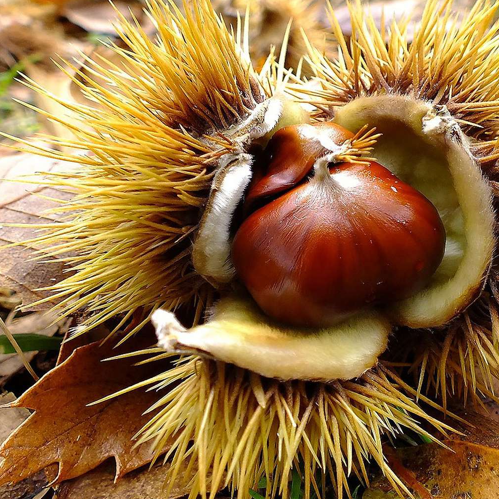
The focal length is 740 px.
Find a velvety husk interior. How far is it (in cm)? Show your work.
Location: (278, 342)
Edge pixels: (156, 329), (382, 351)
Apparent size = √((382 − 156)² + (351 − 329)²) = 227 px
Actual size ≈ 3.0 cm
Depth = focal length × actual size ÷ apparent size = 740 × 3.0 ÷ 227 = 9.8 cm
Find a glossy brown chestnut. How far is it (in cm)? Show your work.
Location: (339, 246)
Edge pixels: (238, 272), (438, 216)
Apparent size = √((438 − 238)² + (272 − 216)²) = 208 px
Actual size ≈ 2.8 cm
Depth = focal length × actual size ÷ apparent size = 740 × 2.8 ÷ 208 = 10.0 cm
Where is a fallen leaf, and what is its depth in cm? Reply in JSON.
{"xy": [78, 419], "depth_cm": 10.9}
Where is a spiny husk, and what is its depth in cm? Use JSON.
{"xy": [447, 358], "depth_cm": 10.6}
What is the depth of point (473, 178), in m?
0.103
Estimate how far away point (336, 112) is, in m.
0.115
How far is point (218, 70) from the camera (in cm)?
10.6
